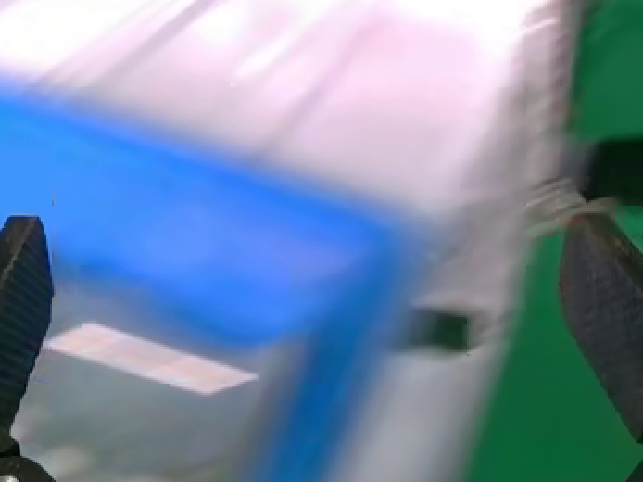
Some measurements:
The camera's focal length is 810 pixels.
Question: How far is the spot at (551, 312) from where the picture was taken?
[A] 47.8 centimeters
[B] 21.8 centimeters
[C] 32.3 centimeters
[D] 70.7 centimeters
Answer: D

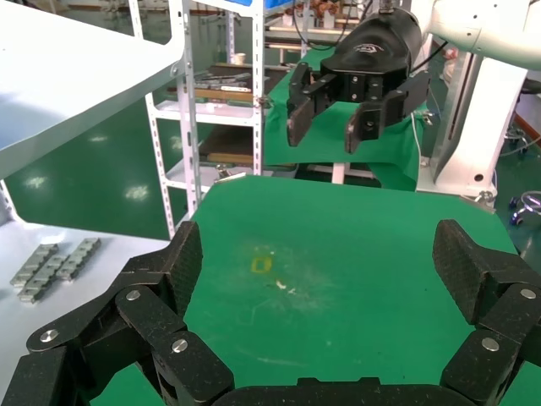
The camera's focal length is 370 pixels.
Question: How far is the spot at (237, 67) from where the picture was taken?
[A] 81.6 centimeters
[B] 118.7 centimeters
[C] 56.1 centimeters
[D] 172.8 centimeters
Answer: D

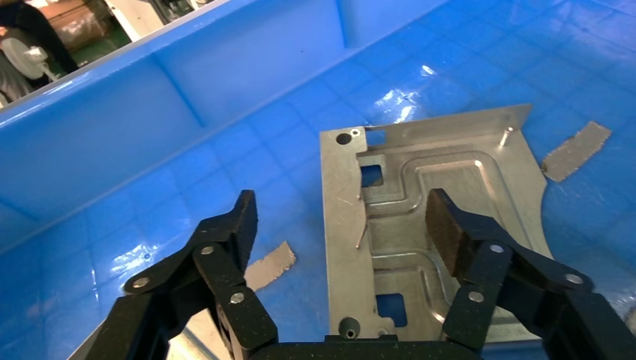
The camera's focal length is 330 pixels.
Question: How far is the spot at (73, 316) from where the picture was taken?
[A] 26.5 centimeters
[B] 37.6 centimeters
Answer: A

